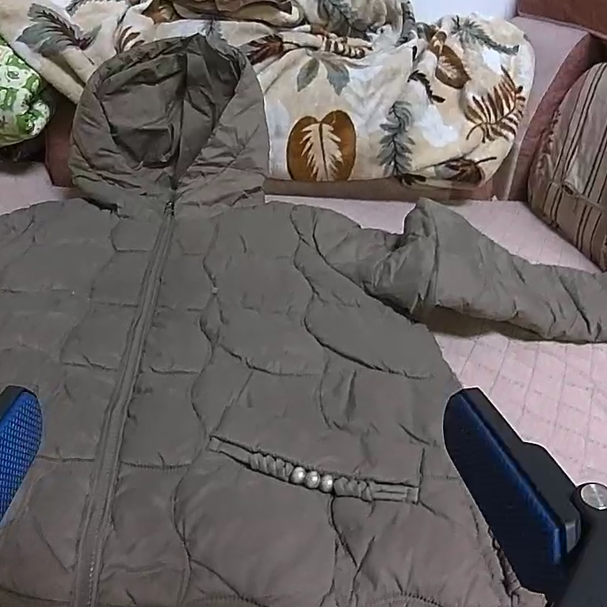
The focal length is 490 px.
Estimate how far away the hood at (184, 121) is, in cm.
68.8
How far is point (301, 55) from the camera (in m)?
0.769
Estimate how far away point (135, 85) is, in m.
0.660
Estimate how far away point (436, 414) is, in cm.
32.5
